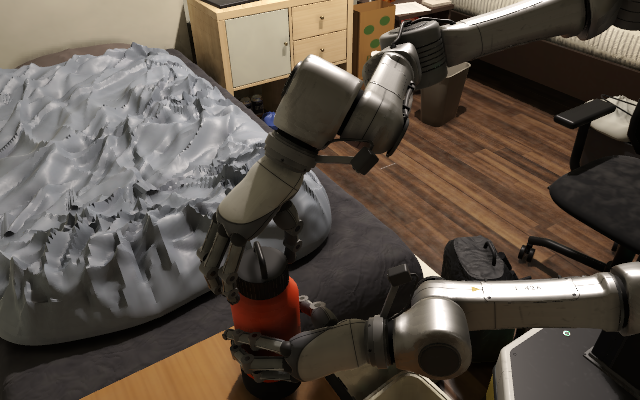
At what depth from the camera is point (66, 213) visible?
133.8 cm

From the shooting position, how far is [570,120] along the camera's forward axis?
160.8 centimetres

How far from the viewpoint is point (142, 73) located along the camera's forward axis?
2030 millimetres

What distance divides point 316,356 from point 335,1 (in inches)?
90.77

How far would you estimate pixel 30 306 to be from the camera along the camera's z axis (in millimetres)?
1012

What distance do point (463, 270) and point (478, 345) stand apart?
0.837 feet

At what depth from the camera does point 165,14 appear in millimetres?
2537

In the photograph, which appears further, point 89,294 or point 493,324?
point 89,294

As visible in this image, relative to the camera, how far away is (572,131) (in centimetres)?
289.2

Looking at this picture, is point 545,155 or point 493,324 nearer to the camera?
point 493,324

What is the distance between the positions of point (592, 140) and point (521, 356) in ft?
4.807

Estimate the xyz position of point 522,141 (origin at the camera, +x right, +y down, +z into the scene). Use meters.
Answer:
(1.141, -0.330, 2.807)

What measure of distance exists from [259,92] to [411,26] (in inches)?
96.39

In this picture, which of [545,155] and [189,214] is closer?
[189,214]

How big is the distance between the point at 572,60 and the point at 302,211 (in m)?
2.220

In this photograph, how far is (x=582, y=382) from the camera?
1.293 meters

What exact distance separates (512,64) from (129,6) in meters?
2.215

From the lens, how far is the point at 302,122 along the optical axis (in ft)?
1.802

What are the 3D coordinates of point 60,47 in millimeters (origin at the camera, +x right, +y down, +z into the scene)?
(-1226, -720, 2354)

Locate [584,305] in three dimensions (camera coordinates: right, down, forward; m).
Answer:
(0.325, 0.130, 0.613)

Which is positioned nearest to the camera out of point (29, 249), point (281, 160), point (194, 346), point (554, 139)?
point (281, 160)

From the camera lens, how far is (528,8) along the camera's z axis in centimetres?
80.1

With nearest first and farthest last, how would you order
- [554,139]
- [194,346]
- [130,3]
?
[194,346] < [130,3] < [554,139]
